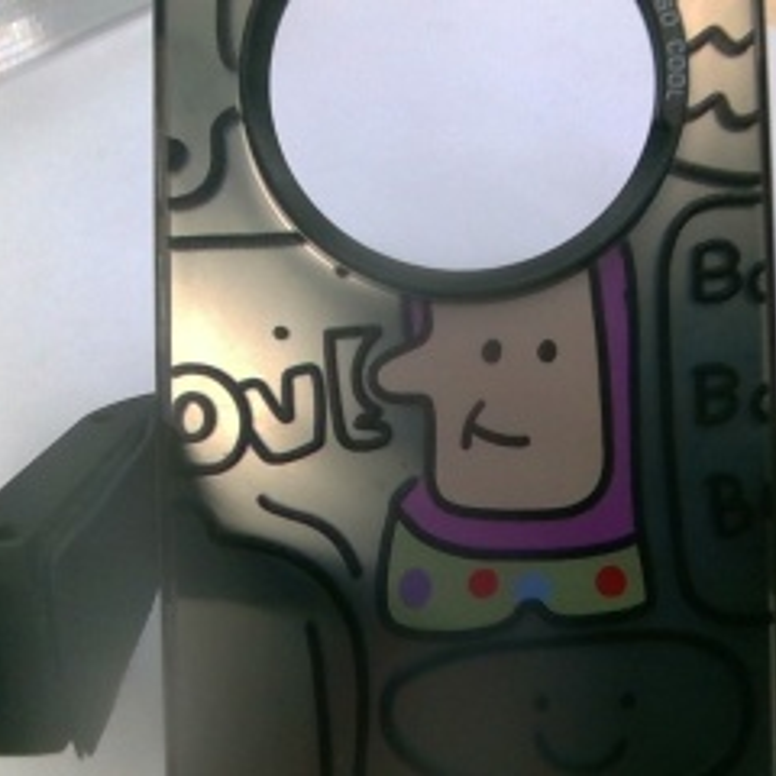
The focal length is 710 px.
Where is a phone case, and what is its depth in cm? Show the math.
Pixel: (470, 596)
Edges: (160, 391), (774, 384)
Size in the image = √((774 - 160)² + (391 - 384)²) = 614 px
True size ≈ 6.7 cm
Distance = focal length · true size / size in the image = 710 · 6.7 / 614 = 7.7 cm
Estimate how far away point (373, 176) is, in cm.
25.1
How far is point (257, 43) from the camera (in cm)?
7.7
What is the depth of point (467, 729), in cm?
7.6
